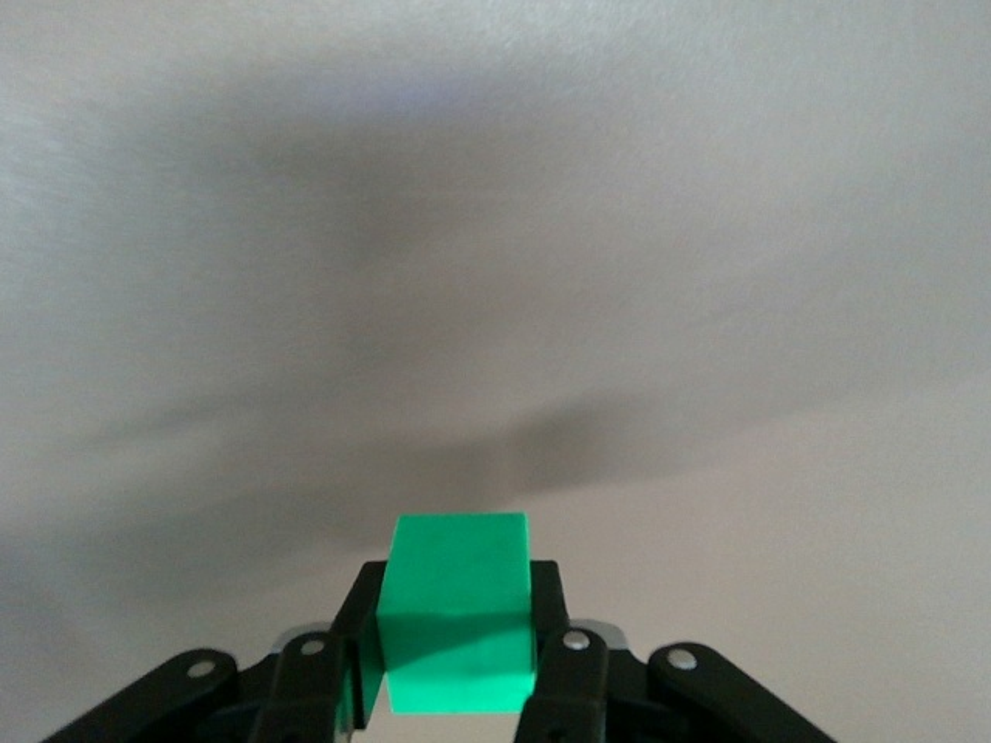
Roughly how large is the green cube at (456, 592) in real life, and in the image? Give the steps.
Real size ≈ 4.7 cm
Endpoints: (456, 514), (456, 712)
Apparent size = 712 − 514 = 198 px
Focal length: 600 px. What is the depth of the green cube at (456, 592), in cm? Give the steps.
Depth = focal length × real size ÷ apparent size = 600 × 4.7 ÷ 198 = 14.2 cm
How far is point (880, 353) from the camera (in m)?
0.20
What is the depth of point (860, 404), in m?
0.21
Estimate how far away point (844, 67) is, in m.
0.16
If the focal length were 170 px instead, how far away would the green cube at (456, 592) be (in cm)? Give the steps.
Depth = focal length × real size ÷ apparent size = 170 × 4.7 ÷ 198 = 4.0 cm
